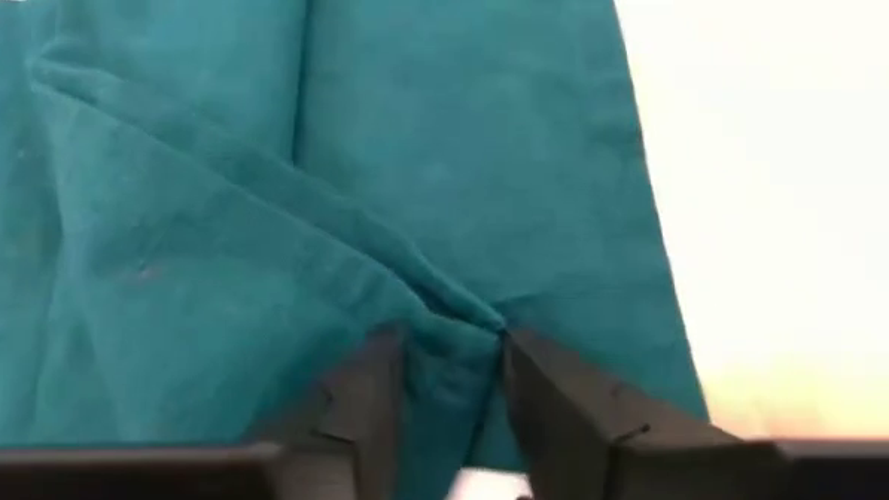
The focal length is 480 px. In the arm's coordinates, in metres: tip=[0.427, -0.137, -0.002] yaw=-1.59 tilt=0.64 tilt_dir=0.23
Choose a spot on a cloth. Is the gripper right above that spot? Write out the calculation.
Cloth: pixel (261, 173)
Going straight down, the gripper lands at: (457, 342)
Offset right in the image ≈ -0.052 m
Offset up in the image ≈ 0.046 m
Image right, in the arm's axes = (cos(yaw), sin(yaw)) = (cos(-1.59), sin(-1.59)) = (-0.019, -1.000)
Image up, in the arm's axes = (-sin(yaw), cos(yaw)) = (1.000, -0.019)
Move = offset right × image right + offset up × image up = -0.052 × (-0.019, -1.000) + 0.046 × (1.000, -0.019) = (0.047, 0.051) m
New position = tip + move = (0.427, -0.137) + (0.047, 0.051) = (0.474, -0.086) m
Length of the move = √(0.047² + 0.051²) = 0.069 m
Lined up (within 0.02 m)? 0.069 ≥ 0.02, so no
